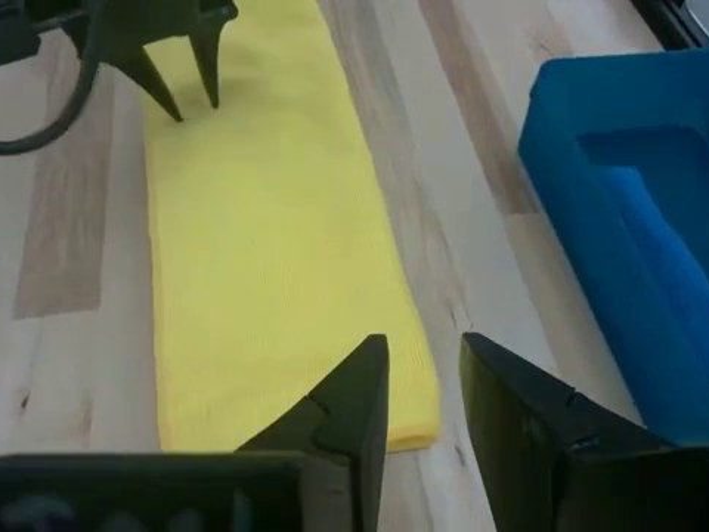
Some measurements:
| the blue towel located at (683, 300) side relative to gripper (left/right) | right |
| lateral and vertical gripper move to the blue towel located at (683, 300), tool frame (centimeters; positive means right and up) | (16.2, -5.8) |
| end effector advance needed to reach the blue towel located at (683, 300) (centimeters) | 15.3 |
